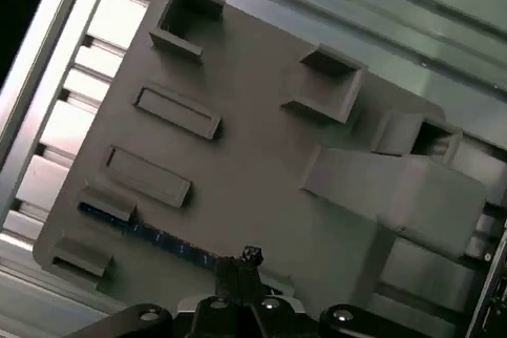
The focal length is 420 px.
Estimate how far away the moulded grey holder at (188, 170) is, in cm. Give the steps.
Physical size ≈ 20.2 cm
Edge pixels: (97, 114), (371, 245)
Size in the image = √((371 − 97)² + (245 − 114)²) = 304 px
Depth = focal length × physical size ÷ size in the image = 420 × 20.2 ÷ 304 = 27.9 cm
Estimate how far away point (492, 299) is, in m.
0.265
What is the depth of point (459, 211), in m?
0.140
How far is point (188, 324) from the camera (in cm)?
10.8
